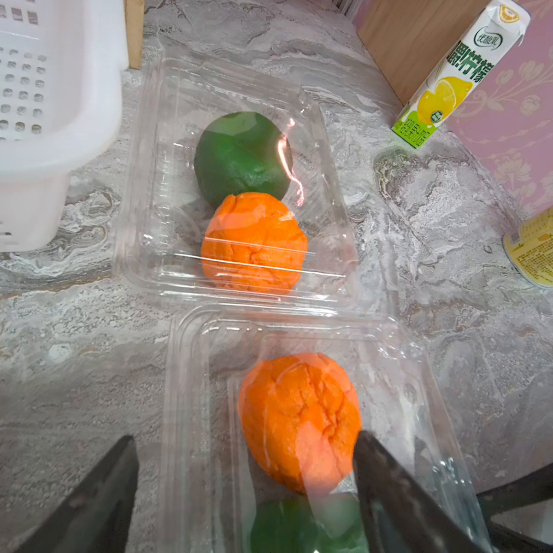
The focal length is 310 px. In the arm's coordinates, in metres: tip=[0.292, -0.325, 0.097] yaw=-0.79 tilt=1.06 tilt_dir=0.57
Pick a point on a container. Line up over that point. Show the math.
Container: at (218, 490)
Going straight down, the gripper lands at: (190, 459)
Gap right in the picture ≈ 0.016 m
Gap up in the picture ≈ -0.013 m
Picture right, in the arm's axes = (cos(yaw), sin(yaw)) = (cos(-0.79), sin(-0.79)) = (0.704, -0.710)
Picture up, in the arm's axes = (-sin(yaw), cos(yaw)) = (0.710, 0.704)
Move = gap right × picture right + gap up × picture up = 0.016 × (0.704, -0.710) + (-0.013) × (0.710, 0.704) = (0.002, -0.021) m
Goal = tip + move = (0.292, -0.325) + (0.002, -0.021) = (0.294, -0.346) m
Distance to move = √(0.002² + (-0.021)²) = 0.021 m
Lined up to begin with (within 0.02 m)? 0.021 ≥ 0.02, so no
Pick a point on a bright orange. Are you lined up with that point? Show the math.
Bright orange: at (298, 400)
Going straight down, the gripper lands at: (190, 459)
Gap right in the picture ≈ 0.040 m
Gap up in the picture ≈ 0.022 m
Picture right, in the arm's axes = (cos(yaw), sin(yaw)) = (cos(-0.79), sin(-0.79)) = (0.704, -0.710)
Picture up, in the arm's axes = (-sin(yaw), cos(yaw)) = (0.710, 0.704)
Move = gap right × picture right + gap up × picture up = 0.040 × (0.704, -0.710) + 0.022 × (0.710, 0.704) = (0.044, -0.013) m
Goal = tip + move = (0.292, -0.325) + (0.044, -0.013) = (0.336, -0.338) m
Distance to move = √(0.044² + (-0.013)²) = 0.046 m
Lined up (within 0.02 m)? 0.046 ≥ 0.02, so no
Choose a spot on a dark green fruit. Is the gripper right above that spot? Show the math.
Dark green fruit: at (237, 160)
Going straight down, the gripper lands at: (190, 459)
Gap right in the picture ≈ 0.006 m
Gap up in the picture ≈ 0.161 m
Picture right, in the arm's axes = (cos(yaw), sin(yaw)) = (cos(-0.79), sin(-0.79)) = (0.704, -0.710)
Picture up, in the arm's axes = (-sin(yaw), cos(yaw)) = (0.710, 0.704)
Move = gap right × picture right + gap up × picture up = 0.006 × (0.704, -0.710) + 0.161 × (0.710, 0.704) = (0.119, 0.109) m
Goal = tip + move = (0.292, -0.325) + (0.119, 0.109) = (0.411, -0.216) m
Distance to move = √(0.119² + 0.109²) = 0.161 m
Lined up (within 0.02 m)? 0.161 ≥ 0.02, so no
